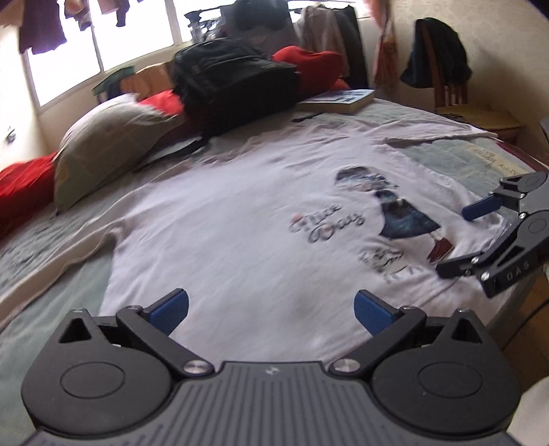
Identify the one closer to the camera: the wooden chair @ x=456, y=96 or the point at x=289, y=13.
The wooden chair @ x=456, y=96
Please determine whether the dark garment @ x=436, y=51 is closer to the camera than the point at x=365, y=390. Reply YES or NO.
NO
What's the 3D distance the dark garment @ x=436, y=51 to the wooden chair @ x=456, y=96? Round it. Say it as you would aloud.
Thirteen inches
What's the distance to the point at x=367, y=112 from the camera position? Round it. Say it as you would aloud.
Twenty-five inches
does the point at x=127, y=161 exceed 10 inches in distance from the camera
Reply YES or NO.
YES
